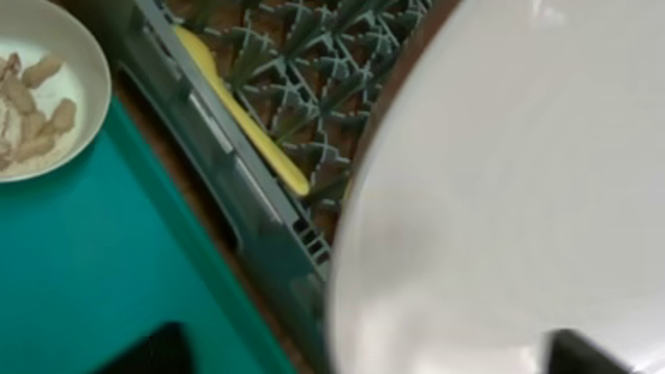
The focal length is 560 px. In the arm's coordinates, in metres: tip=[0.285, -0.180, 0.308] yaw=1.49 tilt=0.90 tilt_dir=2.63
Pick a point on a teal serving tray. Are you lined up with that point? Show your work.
Teal serving tray: pixel (38, 270)
Spot straight below the gripper: (140, 344)
Offset right in the picture ≈ -0.066 m
Offset up in the picture ≈ 0.042 m
Picture right, in the arm's axes = (cos(yaw), sin(yaw)) = (cos(1.49), sin(1.49)) = (0.081, 0.997)
Picture up, in the arm's axes = (-sin(yaw), cos(yaw)) = (-0.997, 0.081)
Move = offset right × picture right + offset up × picture up = -0.066 × (0.081, 0.997) + 0.042 × (-0.997, 0.081) = (-0.047, -0.062) m
Goal = tip + move = (0.285, -0.180) + (-0.047, -0.062) = (0.238, -0.242) m
Length of the move = √((-0.047)² + (-0.062)²) = 0.078 m
Lined up (within 0.02 m)? 0.078 ≥ 0.02, so no
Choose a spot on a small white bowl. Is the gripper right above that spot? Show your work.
Small white bowl: pixel (9, 19)
Spot straight below the gripper: (140, 344)
Offset right in the picture ≈ -0.109 m
Offset up in the picture ≈ 0.193 m
Picture right, in the arm's axes = (cos(yaw), sin(yaw)) = (cos(1.49), sin(1.49)) = (0.081, 0.997)
Picture up, in the arm's axes = (-sin(yaw), cos(yaw)) = (-0.997, 0.081)
Move = offset right × picture right + offset up × picture up = -0.109 × (0.081, 0.997) + 0.193 × (-0.997, 0.081) = (-0.201, -0.093) m
Goal = tip + move = (0.285, -0.180) + (-0.201, -0.093) = (0.084, -0.273) m
Length of the move = √((-0.201)² + (-0.093)²) = 0.221 m
Lined up (within 0.02 m)? 0.221 ≥ 0.02, so no
